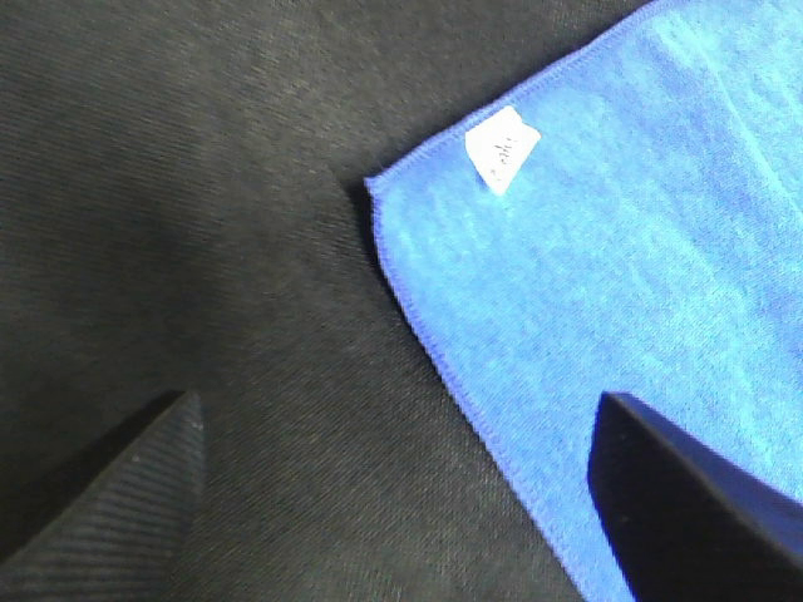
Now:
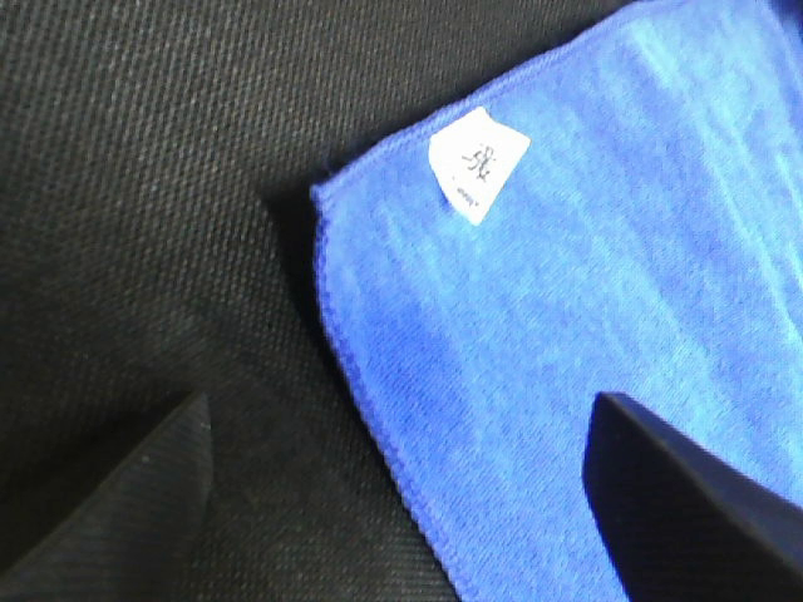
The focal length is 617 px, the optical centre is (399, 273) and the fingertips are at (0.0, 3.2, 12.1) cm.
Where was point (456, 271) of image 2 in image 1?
[491, 231]
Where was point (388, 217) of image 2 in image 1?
[435, 195]
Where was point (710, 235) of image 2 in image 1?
[739, 190]
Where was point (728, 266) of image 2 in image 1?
[759, 216]
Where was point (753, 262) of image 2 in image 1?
[786, 211]
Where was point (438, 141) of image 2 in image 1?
[471, 136]
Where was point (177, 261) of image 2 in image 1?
[292, 232]
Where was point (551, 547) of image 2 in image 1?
[576, 436]
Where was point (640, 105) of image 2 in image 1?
[663, 86]
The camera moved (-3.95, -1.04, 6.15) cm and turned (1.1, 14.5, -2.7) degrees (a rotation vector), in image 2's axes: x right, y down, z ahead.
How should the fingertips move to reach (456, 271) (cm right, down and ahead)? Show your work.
Match in image 1: (491, 231)
Lens distortion: small
Corrected for the turn = (491, 231) rotated by (-1.1, -14.5, 2.7) degrees = (336, 244)
Disparity in x = 336 − 456 = -120 px
Pixels from centre = 336 − 399 = -63 px
Depth = (focal length × move right − pixels from centre × move ahead) ÷ disparity = (617 × (-3.95) − (-63) × 6.15) ÷ (-120) = (-2437.15 − (-387.45)) ÷ (-120) = -2049.7 ÷ (-120) = 17.1 cm
Right of the camera = (x − centre x) × depth ÷ focal length = (456 − 399) × 17.1 ÷ 617 = 1.6 cm
Down from the camera = (y − centre y) × depth ÷ focal length = (271 − 273) × 17.1 ÷ 617 = -0.1 cm
From the fingertips = (right, down, depth) − fingertips = (1.6, -0.1, 17.1) − (0.0, 3.2, 12.1) = (1.6, -3.3, 5.0) cm
Would the fingertips close on that exact spot? no
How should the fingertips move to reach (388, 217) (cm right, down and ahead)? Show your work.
Match in image 1: (435, 195)
Lens distortion: small
Corrected for the turn = (435, 195) rotated by (-1.1, -14.5, 2.7) degrees = (281, 204)
Disparity in x = 281 − 388 = -107 px
Pixels from centre = 281 − 399 = -118 px
Depth = (focal length × move right − pixels from centre × move ahead) ÷ disparity = (617 × (-3.95) − (-118) × 6.15) ÷ (-107) = (-2437.15 − (-725.7)) ÷ (-107) = -1711.45 ÷ (-107) = 16.0 cm
Right of the camera = (x − centre x) × depth ÷ focal length = (388 − 399) × 16.0 ÷ 617 = -0.3 cm
Down from the camera = (y − centre y) × depth ÷ focal length = (217 − 273) × 16.0 ÷ 617 = -1.5 cm
From the fingertips = (right, down, depth) − fingertips = (-0.3, -1.5, 16.0) − (0.0, 3.2, 12.1) = (-0.3, -4.7, 3.9) cm
Would the fingertips close on that exact spot? no
